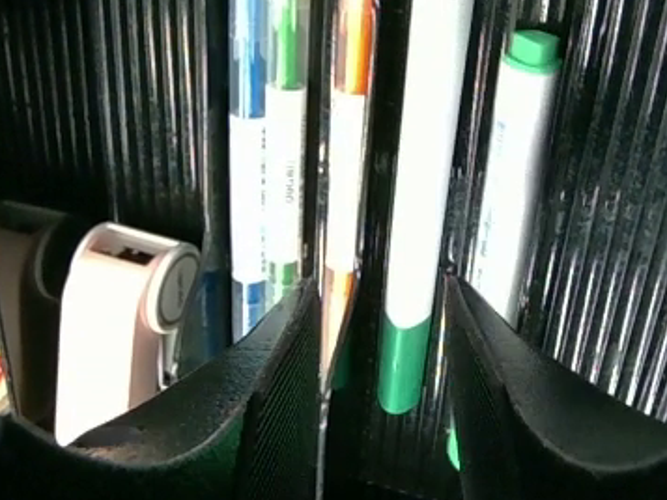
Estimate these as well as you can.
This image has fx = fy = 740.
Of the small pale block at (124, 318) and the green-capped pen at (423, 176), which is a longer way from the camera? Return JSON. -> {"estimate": "small pale block"}
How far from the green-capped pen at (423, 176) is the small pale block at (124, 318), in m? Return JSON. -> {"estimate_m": 0.087}
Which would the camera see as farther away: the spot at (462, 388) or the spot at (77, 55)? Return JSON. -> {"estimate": "spot at (77, 55)"}
